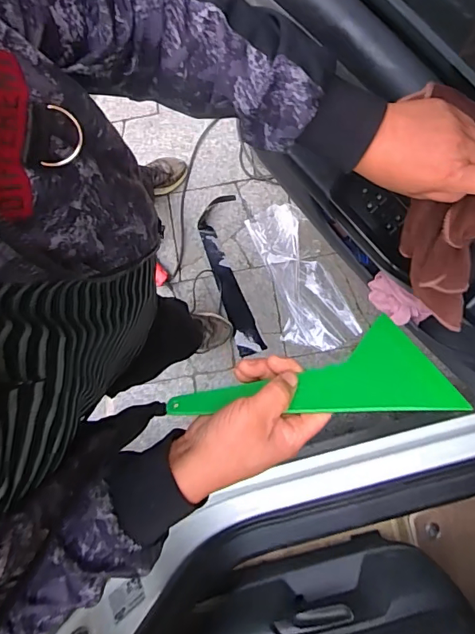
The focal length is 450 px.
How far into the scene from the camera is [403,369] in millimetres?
437

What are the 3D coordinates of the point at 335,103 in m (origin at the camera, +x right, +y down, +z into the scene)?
(0.084, -0.183, 0.345)

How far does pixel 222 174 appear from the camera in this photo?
1526 mm

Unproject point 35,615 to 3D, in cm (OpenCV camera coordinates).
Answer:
(-15.8, 22.8, 43.1)

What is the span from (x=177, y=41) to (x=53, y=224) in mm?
175

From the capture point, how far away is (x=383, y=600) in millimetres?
962

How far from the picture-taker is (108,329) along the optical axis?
394 millimetres

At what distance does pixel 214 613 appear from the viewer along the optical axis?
40.50 inches

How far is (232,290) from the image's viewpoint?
5.022ft

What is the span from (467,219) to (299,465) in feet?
3.027

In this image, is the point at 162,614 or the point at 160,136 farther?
the point at 160,136

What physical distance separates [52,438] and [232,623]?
84.1cm

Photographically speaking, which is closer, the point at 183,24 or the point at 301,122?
the point at 183,24

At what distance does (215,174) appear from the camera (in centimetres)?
153.0

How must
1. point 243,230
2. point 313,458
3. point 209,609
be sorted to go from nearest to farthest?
point 209,609 < point 313,458 < point 243,230

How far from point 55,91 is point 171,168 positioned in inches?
50.54

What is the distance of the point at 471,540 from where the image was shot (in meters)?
1.262

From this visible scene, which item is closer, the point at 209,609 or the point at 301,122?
the point at 301,122

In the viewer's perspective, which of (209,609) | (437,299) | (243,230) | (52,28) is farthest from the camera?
(243,230)

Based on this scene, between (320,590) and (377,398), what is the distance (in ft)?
2.513

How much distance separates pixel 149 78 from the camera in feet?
1.164

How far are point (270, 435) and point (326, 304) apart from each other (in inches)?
43.42

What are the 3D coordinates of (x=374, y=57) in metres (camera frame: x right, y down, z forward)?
(0.145, -0.275, 0.417)
